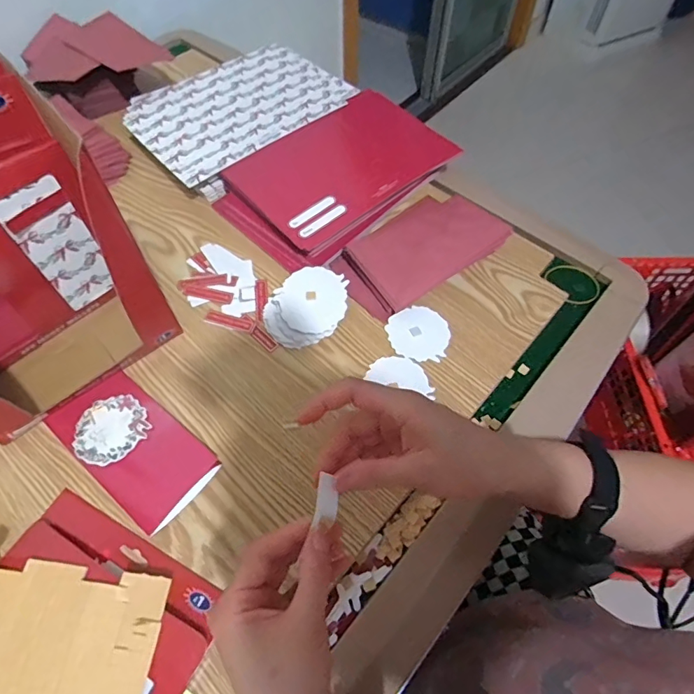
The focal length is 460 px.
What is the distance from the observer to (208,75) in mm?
664

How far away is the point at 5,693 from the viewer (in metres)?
0.32

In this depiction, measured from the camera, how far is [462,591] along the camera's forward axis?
1.278 feet

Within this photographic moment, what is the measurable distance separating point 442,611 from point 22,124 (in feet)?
1.70

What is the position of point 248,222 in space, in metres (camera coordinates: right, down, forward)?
(-0.123, -0.154, 0.576)

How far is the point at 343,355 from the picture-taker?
0.49 metres

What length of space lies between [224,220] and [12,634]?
1.494 ft

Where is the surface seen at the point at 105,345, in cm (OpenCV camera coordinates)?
(-25.9, -0.1, 49.6)

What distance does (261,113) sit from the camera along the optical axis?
0.62 metres

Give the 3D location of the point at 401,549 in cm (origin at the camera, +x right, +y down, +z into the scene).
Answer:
(4.8, 17.7, 40.5)

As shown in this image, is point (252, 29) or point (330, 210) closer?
point (330, 210)

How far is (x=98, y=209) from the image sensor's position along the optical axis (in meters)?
0.34

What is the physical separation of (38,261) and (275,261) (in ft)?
0.78

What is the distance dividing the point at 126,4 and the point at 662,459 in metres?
0.95

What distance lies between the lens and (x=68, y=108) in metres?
0.65

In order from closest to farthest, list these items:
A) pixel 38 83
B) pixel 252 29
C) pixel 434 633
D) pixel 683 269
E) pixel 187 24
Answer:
pixel 434 633, pixel 38 83, pixel 683 269, pixel 187 24, pixel 252 29

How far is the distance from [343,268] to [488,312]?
0.565 ft

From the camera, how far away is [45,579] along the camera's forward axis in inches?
14.09

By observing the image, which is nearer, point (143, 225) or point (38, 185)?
point (38, 185)

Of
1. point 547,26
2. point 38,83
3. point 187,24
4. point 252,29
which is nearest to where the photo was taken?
point 38,83

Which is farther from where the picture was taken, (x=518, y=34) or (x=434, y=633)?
(x=518, y=34)

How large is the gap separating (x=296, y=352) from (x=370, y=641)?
0.27m

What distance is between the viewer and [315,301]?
49.4 cm
